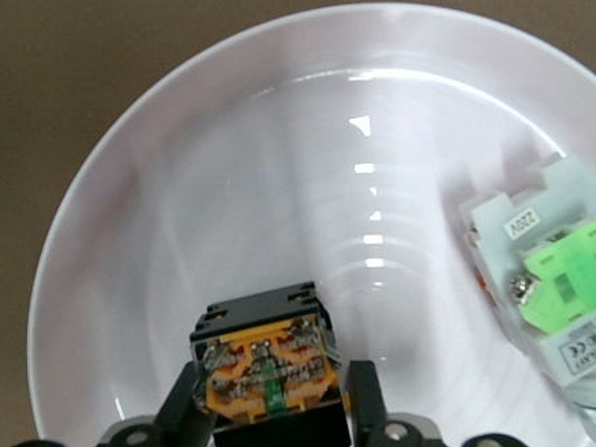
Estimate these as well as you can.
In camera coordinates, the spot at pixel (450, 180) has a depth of 150 mm.
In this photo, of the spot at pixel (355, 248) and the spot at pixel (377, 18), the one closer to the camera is the spot at pixel (377, 18).
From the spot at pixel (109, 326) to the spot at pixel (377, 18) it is 110 mm.
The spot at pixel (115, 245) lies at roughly 146 mm from the camera.
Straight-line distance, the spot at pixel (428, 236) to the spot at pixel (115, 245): 88 mm.
